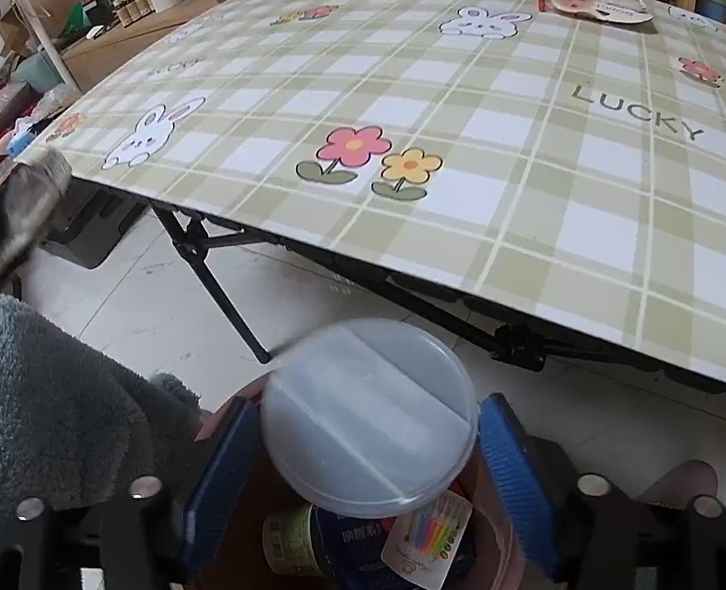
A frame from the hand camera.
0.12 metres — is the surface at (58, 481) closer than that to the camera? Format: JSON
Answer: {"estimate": false}
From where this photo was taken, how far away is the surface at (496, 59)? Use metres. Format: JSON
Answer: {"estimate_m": 0.270}
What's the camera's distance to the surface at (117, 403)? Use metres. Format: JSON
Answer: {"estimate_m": 0.336}
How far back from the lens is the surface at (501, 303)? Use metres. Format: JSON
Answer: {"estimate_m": 0.154}
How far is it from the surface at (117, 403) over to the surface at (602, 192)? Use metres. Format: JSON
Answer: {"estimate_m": 0.408}
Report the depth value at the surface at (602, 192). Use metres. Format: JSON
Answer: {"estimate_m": 0.177}
